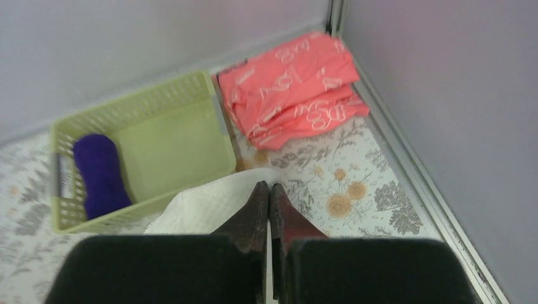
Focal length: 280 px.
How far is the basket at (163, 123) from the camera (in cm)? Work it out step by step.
True span ≈ 21.3 cm
Edge pixels: (113, 100), (153, 213)
Span in the image = √((153 − 113)² + (213 − 100)²) = 120 px
Depth = focal length × true span ÷ span in the image = 280 × 21.3 ÷ 120 = 49.7 cm
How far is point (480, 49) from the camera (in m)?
0.312
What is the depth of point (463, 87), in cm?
35.5
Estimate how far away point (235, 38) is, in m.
0.578
